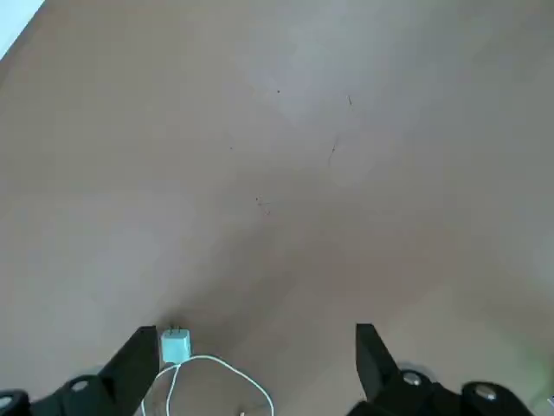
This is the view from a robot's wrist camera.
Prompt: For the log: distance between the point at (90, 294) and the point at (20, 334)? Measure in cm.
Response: Best guess: 14.8 cm.

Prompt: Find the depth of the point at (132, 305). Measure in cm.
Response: Its depth is about 54.3 cm.

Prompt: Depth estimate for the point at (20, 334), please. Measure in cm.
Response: 55.8 cm or so.

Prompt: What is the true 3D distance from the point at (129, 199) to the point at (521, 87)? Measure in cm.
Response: Close to 57.9 cm.

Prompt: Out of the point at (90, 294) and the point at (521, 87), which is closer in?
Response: The point at (521, 87).

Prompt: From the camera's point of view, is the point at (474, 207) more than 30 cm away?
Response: Yes.

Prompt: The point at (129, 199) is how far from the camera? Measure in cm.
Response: The depth is 50.2 cm.

